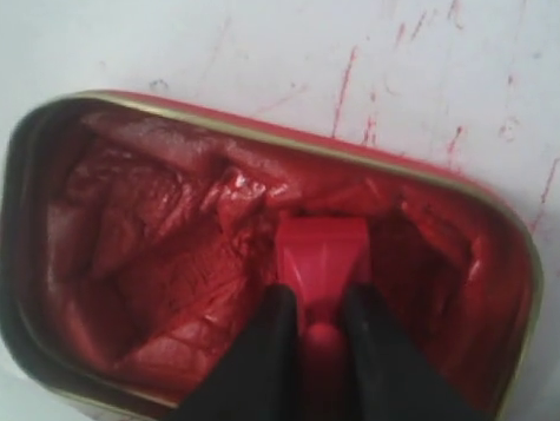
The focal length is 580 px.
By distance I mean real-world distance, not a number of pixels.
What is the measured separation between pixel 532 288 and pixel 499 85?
0.167 feet

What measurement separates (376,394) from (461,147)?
0.088m

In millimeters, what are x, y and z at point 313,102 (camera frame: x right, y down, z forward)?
(9, -29, 155)

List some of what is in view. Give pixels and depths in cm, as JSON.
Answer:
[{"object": "red stamp", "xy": [321, 248], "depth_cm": 11.8}]

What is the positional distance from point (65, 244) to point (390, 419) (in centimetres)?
11.8

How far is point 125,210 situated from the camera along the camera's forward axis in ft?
0.524

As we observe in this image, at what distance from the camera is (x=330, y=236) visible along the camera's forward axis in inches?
4.75

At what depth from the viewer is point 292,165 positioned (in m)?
0.145

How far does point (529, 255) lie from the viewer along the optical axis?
137 millimetres

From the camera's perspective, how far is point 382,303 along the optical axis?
106mm

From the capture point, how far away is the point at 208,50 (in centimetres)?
16.0

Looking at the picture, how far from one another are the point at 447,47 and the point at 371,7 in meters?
0.022

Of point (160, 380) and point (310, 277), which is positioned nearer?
point (310, 277)

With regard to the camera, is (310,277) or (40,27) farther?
(40,27)

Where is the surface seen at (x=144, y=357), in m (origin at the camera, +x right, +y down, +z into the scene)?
(-0.036, 0.040, 0.161)

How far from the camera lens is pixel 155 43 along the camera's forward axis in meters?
0.164

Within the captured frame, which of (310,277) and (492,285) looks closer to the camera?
(310,277)

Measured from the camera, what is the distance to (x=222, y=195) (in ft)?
0.496
